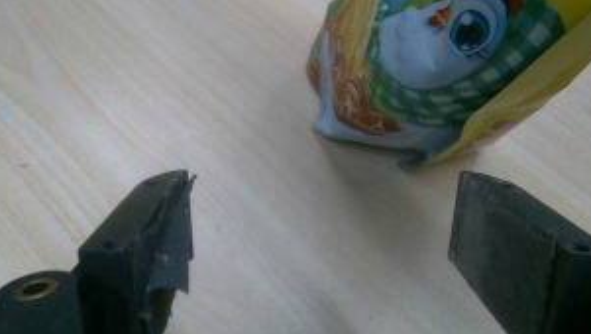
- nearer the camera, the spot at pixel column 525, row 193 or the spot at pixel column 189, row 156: spot at pixel column 525, row 193
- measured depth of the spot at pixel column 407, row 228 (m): 0.165
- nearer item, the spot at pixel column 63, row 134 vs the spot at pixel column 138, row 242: spot at pixel column 138, row 242
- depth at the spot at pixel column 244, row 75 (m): 0.193
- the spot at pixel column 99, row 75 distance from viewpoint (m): 0.178
